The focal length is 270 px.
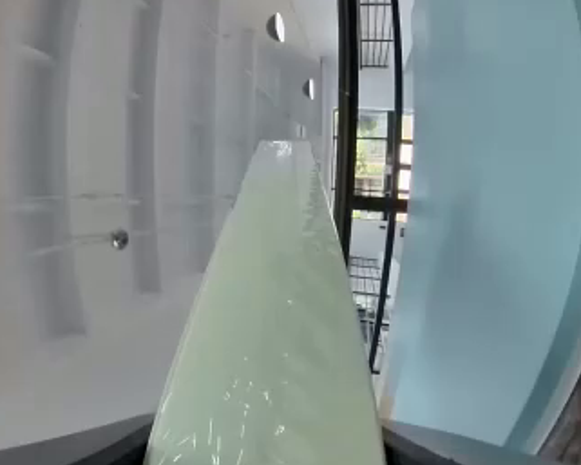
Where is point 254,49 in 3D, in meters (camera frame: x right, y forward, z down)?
(-0.631, 4.898, -3.531)

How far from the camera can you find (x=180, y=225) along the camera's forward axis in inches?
147.16

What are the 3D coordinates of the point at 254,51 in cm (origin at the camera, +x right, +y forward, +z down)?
(-63.2, 490.7, -349.6)

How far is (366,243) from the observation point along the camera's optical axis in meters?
6.603

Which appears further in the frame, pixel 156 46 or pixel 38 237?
pixel 156 46

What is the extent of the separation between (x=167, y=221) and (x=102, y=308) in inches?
59.29

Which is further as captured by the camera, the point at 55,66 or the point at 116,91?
the point at 116,91

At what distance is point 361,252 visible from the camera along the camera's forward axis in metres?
6.646

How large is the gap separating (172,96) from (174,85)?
6.44 inches

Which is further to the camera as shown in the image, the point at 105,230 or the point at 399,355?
the point at 105,230

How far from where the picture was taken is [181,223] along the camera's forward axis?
3784 mm

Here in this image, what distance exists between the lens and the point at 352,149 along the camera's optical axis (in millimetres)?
1044

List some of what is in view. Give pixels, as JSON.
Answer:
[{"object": "blue table", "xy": [502, 180]}, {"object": "case", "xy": [266, 359]}]

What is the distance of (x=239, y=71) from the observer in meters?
4.675

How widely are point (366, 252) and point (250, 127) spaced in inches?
152.95

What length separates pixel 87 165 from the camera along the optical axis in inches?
91.26

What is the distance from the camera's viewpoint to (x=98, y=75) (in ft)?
7.804

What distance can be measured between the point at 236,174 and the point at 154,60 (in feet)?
7.592
